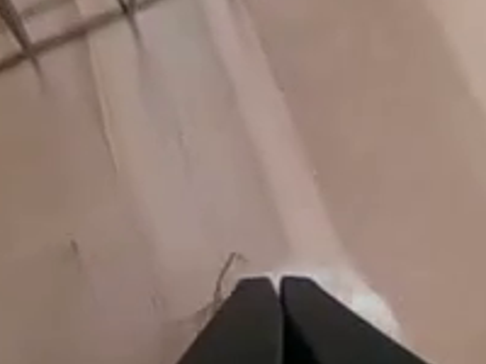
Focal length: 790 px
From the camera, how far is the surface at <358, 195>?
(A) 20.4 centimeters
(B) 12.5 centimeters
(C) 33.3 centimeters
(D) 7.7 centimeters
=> A
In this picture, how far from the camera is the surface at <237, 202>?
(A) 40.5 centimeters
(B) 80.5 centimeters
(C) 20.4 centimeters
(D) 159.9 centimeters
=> C
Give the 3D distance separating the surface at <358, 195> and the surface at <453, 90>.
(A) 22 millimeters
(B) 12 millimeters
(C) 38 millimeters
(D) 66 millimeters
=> C
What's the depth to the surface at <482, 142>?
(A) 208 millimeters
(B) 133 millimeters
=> A
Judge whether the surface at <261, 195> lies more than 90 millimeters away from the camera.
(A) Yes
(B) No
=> A
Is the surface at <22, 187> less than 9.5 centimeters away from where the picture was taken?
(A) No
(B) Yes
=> A
